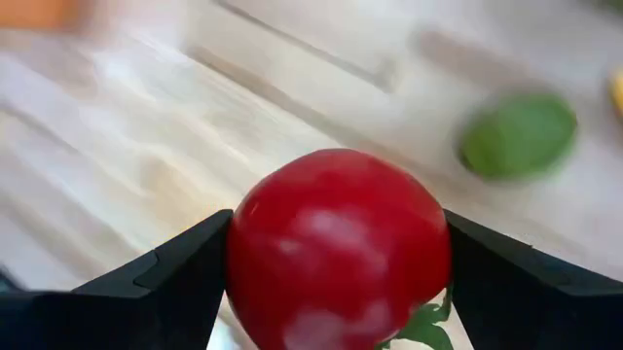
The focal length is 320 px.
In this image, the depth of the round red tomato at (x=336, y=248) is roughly 2.9 inches.
